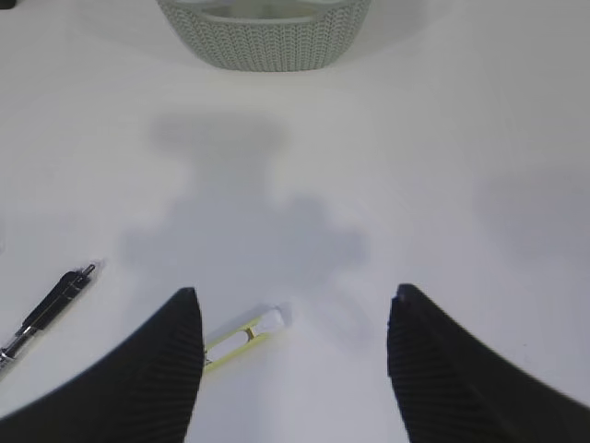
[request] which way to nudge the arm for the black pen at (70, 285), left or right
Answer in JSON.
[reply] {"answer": "left"}
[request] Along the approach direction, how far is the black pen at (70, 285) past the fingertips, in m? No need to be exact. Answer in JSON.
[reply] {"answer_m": 0.16}
